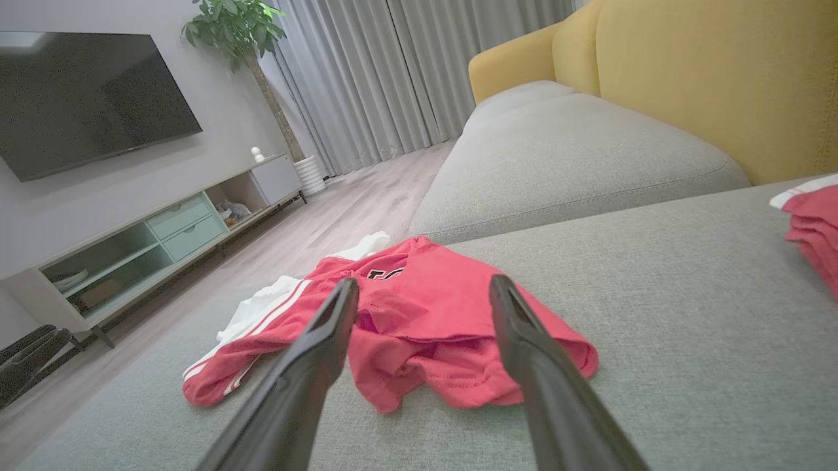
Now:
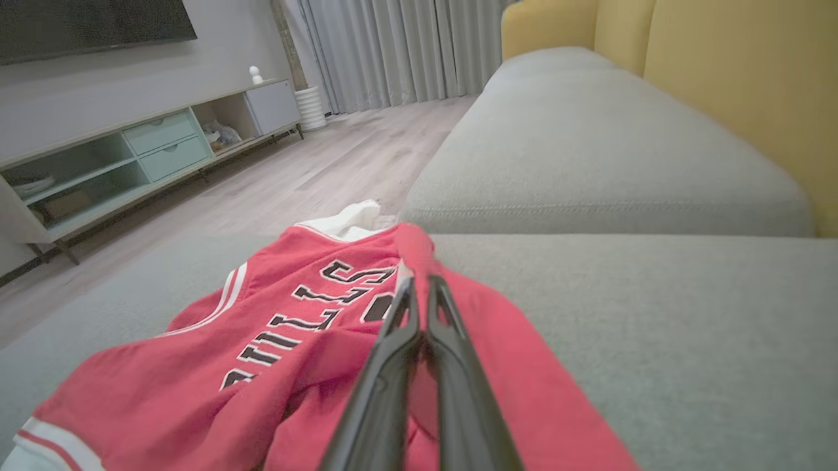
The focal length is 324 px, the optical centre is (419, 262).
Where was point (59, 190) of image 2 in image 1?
[93, 281]
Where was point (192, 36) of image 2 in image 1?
[198, 130]
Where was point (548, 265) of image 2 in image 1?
[524, 245]
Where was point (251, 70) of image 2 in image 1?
[252, 150]
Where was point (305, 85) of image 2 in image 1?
[302, 156]
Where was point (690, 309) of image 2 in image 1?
[624, 249]
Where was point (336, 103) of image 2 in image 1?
[331, 167]
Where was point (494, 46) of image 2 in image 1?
[467, 95]
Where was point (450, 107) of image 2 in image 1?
[436, 153]
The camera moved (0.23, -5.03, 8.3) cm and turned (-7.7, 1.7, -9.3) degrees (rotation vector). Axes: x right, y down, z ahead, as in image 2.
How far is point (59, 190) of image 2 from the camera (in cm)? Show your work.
Match in image 1: (93, 281)
Lens distortion: too large to triangulate
Depth by eye: about 144.3 cm
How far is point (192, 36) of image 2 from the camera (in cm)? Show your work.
Match in image 1: (198, 130)
Lens distortion: too large to triangulate
Depth by eye: about 208.6 cm
